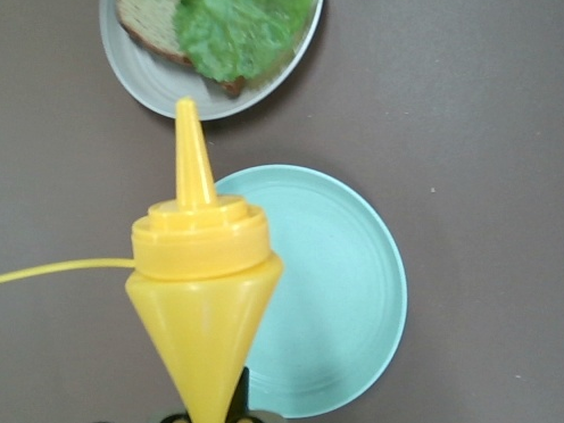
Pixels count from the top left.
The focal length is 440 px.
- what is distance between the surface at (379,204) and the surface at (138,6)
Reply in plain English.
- ~264 mm
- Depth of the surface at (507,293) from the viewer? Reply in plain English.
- 324 mm from the camera.
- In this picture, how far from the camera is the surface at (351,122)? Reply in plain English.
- Roughly 355 mm.
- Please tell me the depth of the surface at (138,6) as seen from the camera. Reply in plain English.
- That's 377 mm.
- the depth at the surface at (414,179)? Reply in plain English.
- Close to 342 mm.
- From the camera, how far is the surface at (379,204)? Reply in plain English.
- It's about 348 mm away.
